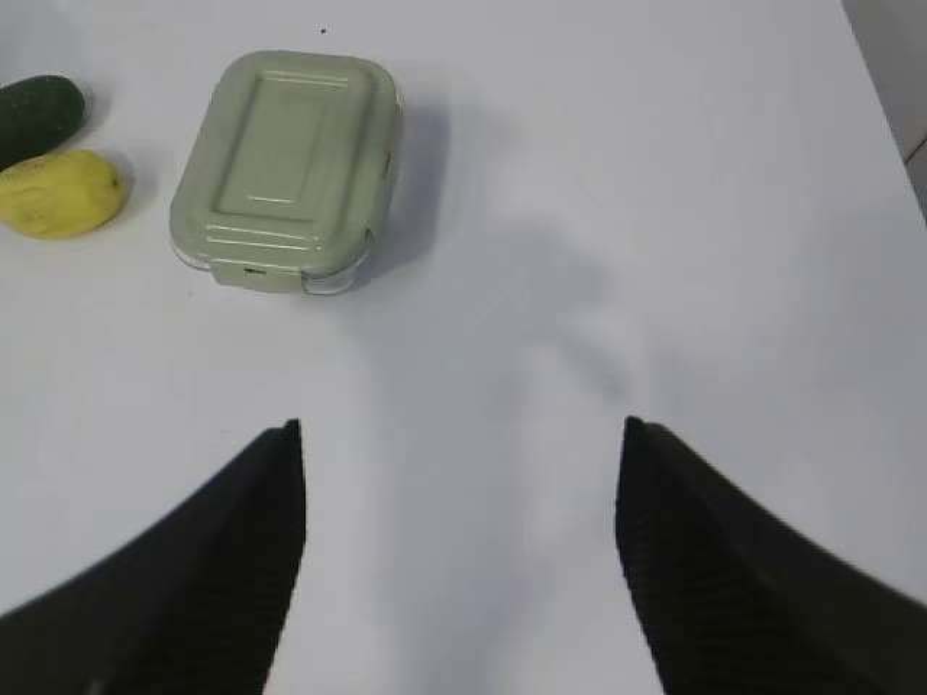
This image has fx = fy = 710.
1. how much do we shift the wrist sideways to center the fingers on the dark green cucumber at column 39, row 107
Left by 243 mm.
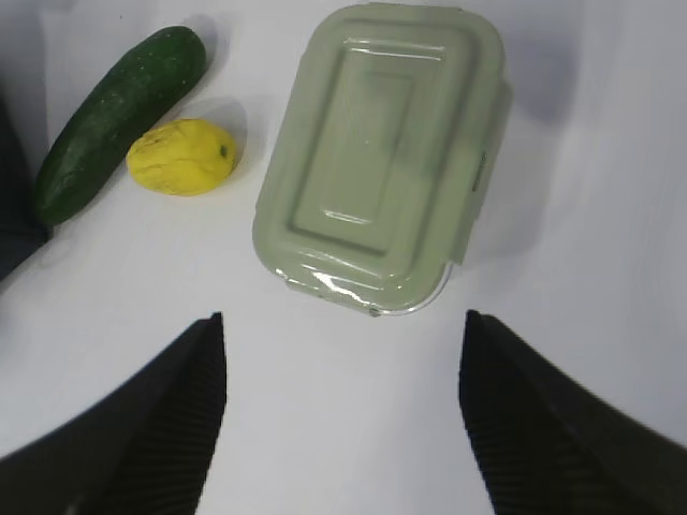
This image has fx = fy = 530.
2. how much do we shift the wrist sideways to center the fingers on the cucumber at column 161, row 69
Left by 110 mm.
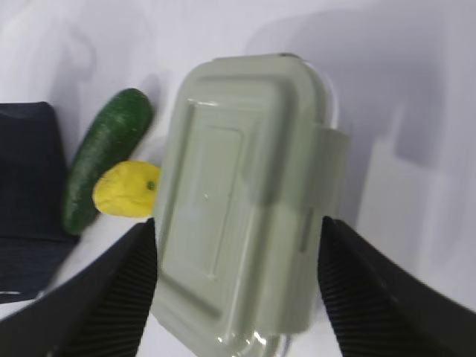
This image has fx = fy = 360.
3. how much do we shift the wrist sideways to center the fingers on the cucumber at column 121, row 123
Left by 95 mm.
